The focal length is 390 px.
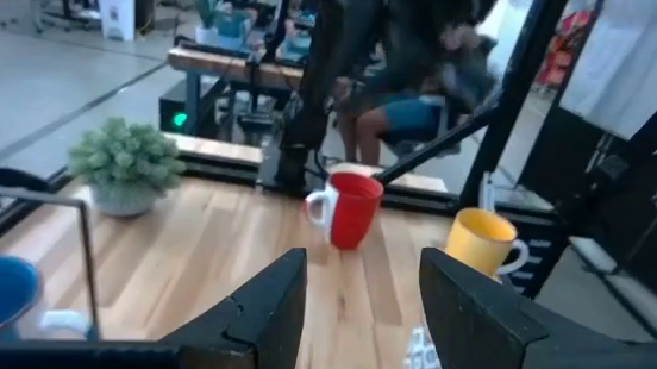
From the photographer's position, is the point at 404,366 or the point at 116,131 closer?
the point at 404,366

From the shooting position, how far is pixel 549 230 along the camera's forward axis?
0.80 metres

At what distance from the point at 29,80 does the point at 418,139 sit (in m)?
3.40

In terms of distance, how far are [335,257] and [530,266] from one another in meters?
0.49

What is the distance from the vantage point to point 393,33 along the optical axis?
0.985ft

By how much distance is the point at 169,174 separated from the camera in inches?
22.46

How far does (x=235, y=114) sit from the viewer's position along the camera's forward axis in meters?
2.97

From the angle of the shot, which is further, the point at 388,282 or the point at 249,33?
the point at 249,33

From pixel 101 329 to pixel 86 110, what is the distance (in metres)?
3.22

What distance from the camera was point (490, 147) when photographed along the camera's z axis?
0.72 metres

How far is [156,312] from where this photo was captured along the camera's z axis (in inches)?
17.60

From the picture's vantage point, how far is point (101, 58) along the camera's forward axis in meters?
4.33

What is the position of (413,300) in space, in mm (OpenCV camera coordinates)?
(122, 167, 545)

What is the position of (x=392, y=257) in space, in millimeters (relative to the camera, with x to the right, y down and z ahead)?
(105, 121, 629)

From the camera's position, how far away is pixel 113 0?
4589 mm

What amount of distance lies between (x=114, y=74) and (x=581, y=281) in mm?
4418

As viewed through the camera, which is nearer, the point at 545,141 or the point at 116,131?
the point at 116,131

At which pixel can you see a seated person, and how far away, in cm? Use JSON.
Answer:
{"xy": [419, 63], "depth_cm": 30.1}
